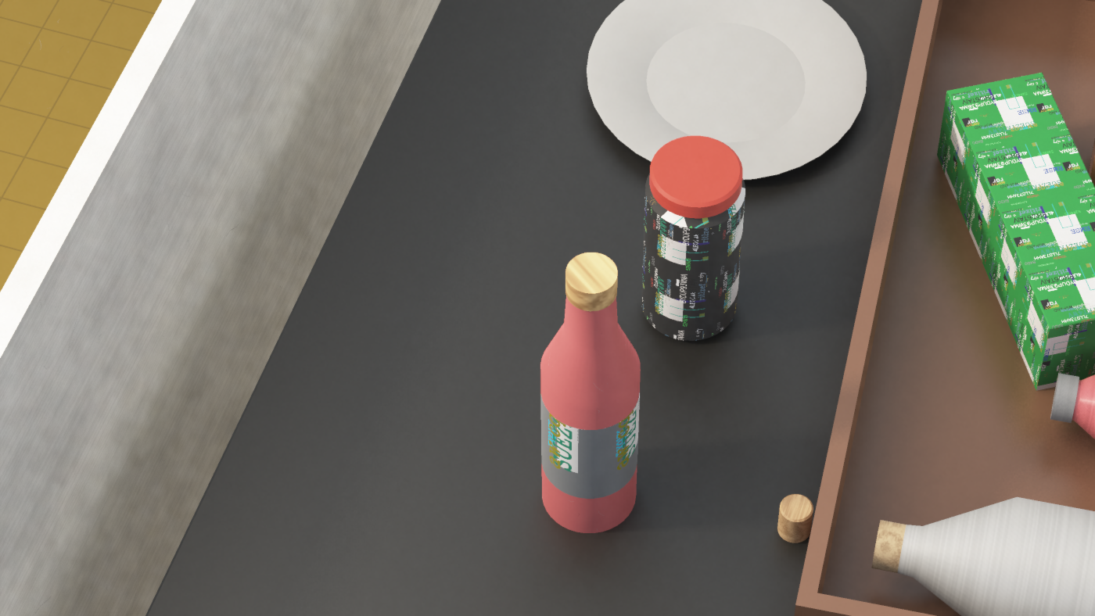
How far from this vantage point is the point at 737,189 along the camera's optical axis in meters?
1.885

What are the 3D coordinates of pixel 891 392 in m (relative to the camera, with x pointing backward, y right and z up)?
(-1.962, 0.224, -0.055)

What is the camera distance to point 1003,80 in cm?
203.1

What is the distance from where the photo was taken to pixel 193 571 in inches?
74.23

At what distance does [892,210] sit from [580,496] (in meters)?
0.287

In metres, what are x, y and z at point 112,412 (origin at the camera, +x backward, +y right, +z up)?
(-1.963, -0.283, -0.068)

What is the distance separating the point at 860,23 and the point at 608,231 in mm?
263

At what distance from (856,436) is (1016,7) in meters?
0.397

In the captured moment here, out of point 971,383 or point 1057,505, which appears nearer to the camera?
point 1057,505

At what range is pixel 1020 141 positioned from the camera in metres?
1.998

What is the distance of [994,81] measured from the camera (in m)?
2.031

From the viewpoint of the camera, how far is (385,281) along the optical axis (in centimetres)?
202.2

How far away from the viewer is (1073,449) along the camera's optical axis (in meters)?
1.934

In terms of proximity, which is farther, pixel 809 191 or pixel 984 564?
pixel 809 191

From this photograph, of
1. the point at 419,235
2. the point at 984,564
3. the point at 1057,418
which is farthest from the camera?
the point at 419,235

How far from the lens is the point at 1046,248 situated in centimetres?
194.5

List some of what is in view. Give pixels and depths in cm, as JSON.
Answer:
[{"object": "plate", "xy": [729, 77], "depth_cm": 212.3}, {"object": "box", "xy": [1027, 217], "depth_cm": 196.0}]

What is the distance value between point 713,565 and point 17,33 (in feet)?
4.614
